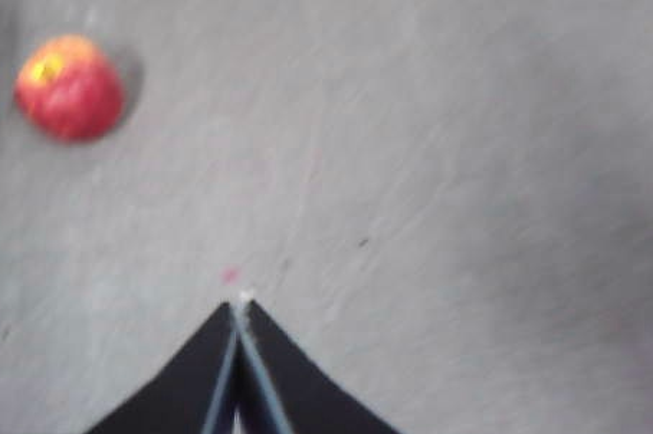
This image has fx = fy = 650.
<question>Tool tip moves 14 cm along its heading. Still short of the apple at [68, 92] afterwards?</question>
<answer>Yes</answer>
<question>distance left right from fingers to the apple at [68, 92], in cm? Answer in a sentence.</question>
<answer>With respect to the gripper tips, the lateral displacement of the apple at [68, 92] is 12.1 cm left.</answer>
